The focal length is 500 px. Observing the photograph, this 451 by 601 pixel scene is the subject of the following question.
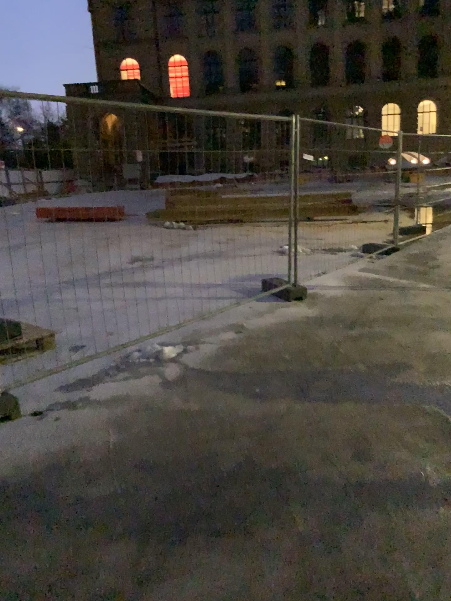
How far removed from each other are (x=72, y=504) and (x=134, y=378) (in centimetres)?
140

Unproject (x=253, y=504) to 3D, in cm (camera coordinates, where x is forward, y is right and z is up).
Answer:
(225, 13, -95)

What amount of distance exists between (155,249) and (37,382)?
1.35 m

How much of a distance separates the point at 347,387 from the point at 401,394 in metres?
0.35

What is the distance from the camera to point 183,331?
4.49 meters

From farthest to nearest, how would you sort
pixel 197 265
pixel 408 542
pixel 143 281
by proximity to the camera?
pixel 197 265, pixel 143 281, pixel 408 542

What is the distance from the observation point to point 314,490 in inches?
92.0

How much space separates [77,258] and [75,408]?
105 cm

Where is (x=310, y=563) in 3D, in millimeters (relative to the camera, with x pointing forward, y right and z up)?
(1903, 326, -1028)

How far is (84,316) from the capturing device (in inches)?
143

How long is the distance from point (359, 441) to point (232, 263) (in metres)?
2.34

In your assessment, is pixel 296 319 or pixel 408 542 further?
pixel 296 319

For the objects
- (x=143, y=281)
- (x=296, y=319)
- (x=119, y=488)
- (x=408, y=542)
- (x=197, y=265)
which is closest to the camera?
(x=408, y=542)

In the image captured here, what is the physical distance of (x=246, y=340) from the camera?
4.29 m

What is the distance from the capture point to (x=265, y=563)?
75.3 inches

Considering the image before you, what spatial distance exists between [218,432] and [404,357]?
5.84ft

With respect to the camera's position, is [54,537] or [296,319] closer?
[54,537]

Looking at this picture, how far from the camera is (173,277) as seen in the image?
4246mm

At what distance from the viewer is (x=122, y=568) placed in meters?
1.91

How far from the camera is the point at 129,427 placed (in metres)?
2.95

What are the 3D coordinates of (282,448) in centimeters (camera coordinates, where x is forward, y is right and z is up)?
(269, 31, -83)

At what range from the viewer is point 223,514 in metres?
2.20

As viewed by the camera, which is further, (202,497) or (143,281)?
(143,281)
